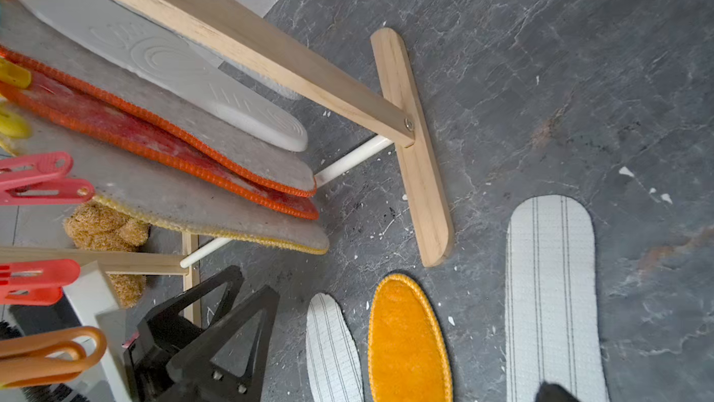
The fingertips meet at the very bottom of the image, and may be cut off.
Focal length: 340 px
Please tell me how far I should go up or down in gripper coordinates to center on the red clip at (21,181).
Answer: 1.0 in up
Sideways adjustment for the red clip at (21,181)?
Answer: 6.4 in left
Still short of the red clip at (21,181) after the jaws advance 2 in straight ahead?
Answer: yes
